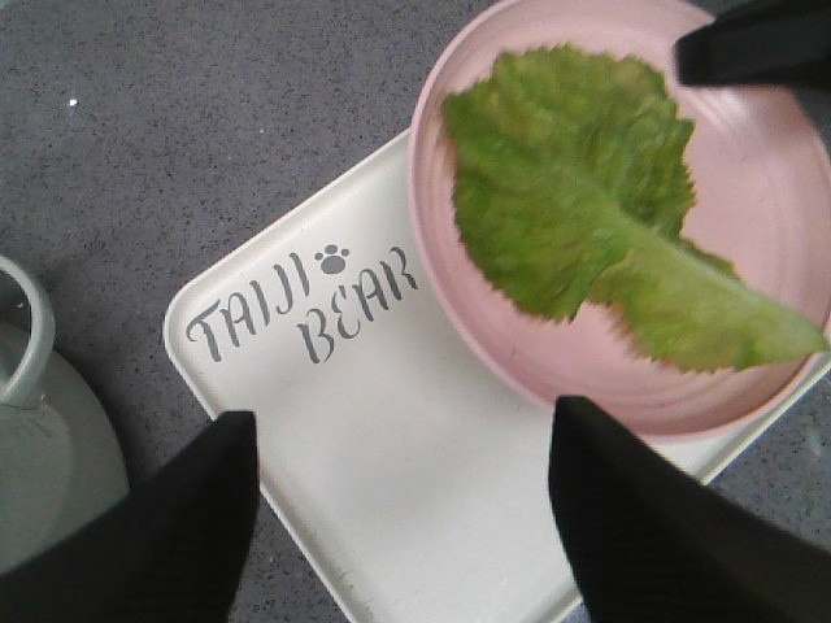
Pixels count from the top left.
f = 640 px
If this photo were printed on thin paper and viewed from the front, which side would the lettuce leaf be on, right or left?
Right
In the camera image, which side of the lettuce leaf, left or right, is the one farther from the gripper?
Right
